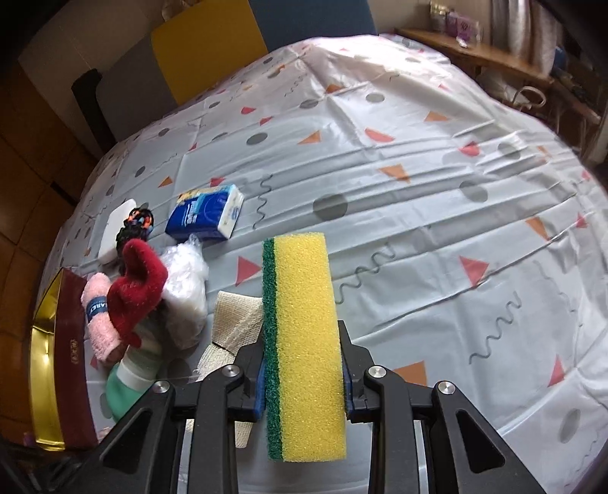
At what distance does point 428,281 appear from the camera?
0.497 ft

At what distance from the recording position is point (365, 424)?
120 mm

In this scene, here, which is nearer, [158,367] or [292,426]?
[292,426]

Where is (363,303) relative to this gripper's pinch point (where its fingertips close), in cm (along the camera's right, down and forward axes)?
(4.2, -1.0, 2.8)

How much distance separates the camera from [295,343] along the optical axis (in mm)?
89

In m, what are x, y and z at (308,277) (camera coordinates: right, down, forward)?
(0.003, 0.006, 0.102)

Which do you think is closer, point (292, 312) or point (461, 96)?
point (292, 312)

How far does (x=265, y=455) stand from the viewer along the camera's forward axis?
0.402ft

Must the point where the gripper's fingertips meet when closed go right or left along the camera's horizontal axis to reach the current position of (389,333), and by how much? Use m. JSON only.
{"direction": "right", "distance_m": 0.057}

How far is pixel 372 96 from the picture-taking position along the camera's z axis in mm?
259

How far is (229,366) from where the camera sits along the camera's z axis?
3.09 inches

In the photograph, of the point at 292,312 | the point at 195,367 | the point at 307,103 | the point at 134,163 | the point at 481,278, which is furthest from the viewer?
the point at 134,163

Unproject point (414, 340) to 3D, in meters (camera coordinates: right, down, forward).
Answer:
(0.075, 0.050, 0.137)

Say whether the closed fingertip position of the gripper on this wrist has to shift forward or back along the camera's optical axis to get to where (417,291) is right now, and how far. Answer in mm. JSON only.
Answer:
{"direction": "forward", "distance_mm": 21}

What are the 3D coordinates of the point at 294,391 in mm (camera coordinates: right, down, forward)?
(-3, 49, 81)

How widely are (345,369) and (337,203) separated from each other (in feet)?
0.494

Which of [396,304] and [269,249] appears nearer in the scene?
[269,249]

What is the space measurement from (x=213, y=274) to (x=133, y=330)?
0.090 metres

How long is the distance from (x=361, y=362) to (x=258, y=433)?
107mm

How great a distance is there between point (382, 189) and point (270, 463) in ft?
0.787

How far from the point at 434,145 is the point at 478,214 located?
9.8 cm

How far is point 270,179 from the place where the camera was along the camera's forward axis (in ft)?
0.769

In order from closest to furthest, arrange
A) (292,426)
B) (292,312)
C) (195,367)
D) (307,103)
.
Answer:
(292,426) < (292,312) < (195,367) < (307,103)

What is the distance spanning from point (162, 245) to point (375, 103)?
1.082 ft

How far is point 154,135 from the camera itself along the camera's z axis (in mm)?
414

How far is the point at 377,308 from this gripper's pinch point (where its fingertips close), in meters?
0.057

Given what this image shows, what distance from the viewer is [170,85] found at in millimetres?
555
